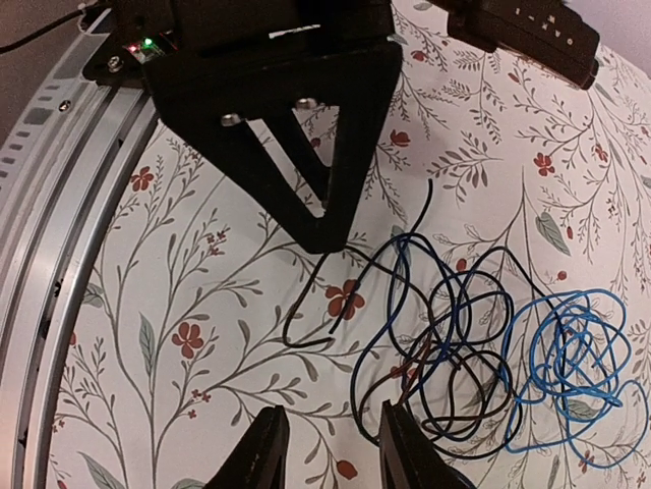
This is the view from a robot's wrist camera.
Q: Compute the depth of point column 186, row 433 in camera coordinates. (Unit: m)
A: roughly 0.137 m
Q: From the camera, how far is point column 177, row 194? (Unit: m)
A: roughly 0.173 m
Q: Camera distance of point column 399, row 410? (Unit: m)
A: roughly 0.085 m
Q: What's the distance from my viewpoint to point column 160, row 130? (Unit: m)
A: roughly 0.184 m
Q: What distance is point column 377, row 178 from the camera at? (Unit: m)
A: roughly 0.184 m
